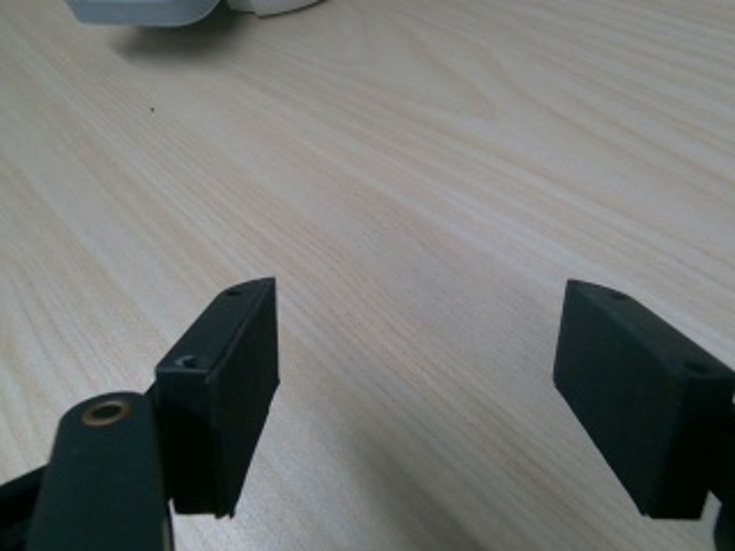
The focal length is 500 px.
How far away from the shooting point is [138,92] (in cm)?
21.3

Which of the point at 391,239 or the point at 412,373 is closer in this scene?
the point at 412,373

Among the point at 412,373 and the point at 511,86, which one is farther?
the point at 511,86

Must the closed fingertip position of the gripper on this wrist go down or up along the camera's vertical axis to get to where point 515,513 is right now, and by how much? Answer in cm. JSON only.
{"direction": "down", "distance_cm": 4.8}

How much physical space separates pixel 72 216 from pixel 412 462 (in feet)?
0.488

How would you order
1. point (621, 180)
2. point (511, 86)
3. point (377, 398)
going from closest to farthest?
point (377, 398) < point (621, 180) < point (511, 86)

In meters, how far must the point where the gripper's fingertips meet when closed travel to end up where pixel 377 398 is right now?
0.033

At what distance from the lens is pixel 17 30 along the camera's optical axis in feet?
0.831

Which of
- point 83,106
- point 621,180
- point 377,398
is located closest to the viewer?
point 377,398

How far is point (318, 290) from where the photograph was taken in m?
0.151

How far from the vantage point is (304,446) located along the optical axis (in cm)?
12.8

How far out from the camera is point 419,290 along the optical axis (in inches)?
5.76

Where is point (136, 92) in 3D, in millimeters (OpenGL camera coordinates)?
(-99, 78, -213)

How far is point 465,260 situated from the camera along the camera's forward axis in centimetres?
14.9

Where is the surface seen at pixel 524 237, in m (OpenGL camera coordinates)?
(0.047, 0.011, -0.150)

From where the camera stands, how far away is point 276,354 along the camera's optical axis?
0.322 ft

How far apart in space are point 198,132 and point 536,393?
15.5cm

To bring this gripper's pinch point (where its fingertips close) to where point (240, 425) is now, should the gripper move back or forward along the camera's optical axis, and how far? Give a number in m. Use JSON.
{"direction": "back", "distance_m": 0.037}

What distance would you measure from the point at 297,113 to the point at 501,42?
0.085 metres

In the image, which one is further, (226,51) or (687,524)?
(226,51)

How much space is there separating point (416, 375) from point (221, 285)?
0.222 ft

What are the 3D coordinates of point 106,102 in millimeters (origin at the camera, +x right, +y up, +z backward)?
(-112, 74, -213)

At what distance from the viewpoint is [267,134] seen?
0.619ft

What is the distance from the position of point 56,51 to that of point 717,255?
28.7 centimetres

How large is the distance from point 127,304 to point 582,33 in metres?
0.193

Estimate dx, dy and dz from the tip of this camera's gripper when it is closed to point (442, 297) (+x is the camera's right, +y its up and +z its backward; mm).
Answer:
(12, 0, -32)

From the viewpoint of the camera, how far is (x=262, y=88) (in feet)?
0.666
